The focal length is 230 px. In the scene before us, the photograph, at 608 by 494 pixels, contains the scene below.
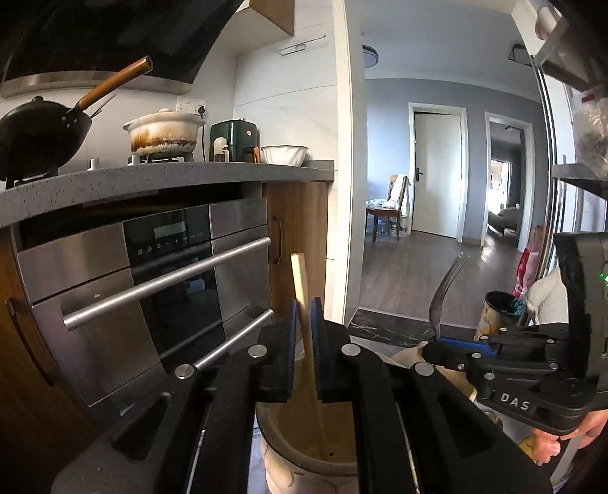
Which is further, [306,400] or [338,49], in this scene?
[338,49]

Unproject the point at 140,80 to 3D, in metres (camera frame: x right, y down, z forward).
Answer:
(-0.636, -0.669, 0.577)

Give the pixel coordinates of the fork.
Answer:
(436, 309)

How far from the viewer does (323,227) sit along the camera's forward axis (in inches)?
39.78

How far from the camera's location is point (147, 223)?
33.8cm

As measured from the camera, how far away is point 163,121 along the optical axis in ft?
1.616

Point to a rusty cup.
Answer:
[498,315]

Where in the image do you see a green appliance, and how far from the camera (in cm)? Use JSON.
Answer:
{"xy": [234, 139], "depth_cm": 93.6}

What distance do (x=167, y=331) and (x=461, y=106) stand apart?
13.074 feet

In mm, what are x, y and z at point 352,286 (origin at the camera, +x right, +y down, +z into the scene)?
(269, 195, 1188)

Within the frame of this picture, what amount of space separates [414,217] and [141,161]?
3.666 metres

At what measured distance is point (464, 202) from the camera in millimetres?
2766

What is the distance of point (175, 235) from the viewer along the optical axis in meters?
0.395

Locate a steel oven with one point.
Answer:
[167, 289]

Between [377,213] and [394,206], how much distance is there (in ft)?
0.811

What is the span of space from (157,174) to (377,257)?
2257mm

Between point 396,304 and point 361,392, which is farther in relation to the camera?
point 396,304

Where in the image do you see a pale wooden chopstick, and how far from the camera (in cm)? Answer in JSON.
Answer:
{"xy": [302, 281], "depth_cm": 12.1}

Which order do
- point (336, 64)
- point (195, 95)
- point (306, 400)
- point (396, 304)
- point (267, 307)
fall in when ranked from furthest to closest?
point (396, 304), point (195, 95), point (336, 64), point (267, 307), point (306, 400)

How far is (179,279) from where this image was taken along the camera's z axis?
0.365 metres

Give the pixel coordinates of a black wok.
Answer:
[41,133]

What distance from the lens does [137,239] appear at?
0.323 metres

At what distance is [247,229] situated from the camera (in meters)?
0.572
